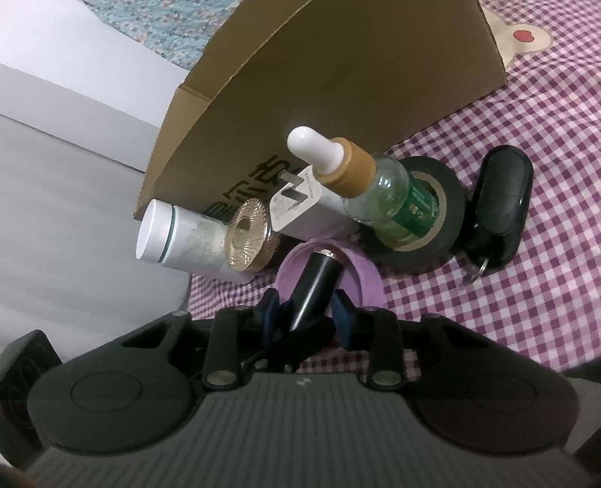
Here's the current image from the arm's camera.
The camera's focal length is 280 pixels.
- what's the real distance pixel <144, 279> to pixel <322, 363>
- Approx. 1116mm
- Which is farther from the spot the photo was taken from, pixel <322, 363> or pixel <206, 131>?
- Pixel <322, 363>
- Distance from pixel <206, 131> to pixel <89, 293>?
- Approx. 1060mm
